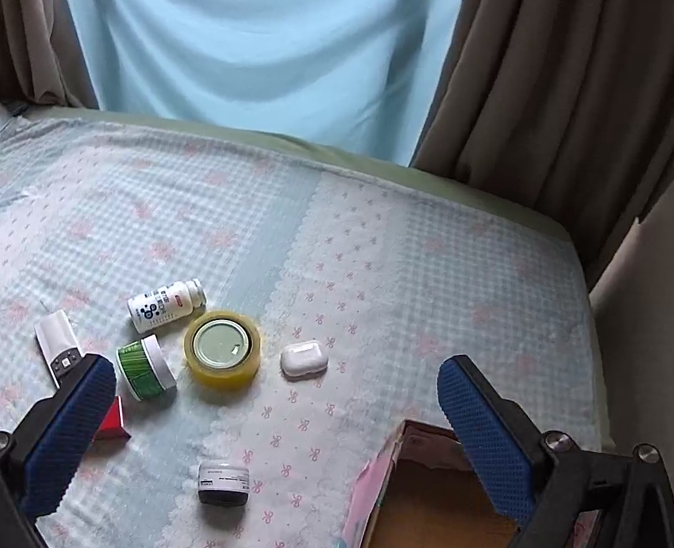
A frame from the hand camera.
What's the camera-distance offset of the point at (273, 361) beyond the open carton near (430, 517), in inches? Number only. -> 4.5
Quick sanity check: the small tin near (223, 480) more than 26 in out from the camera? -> no
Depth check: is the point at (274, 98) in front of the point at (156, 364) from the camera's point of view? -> no
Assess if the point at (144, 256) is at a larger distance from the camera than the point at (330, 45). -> no
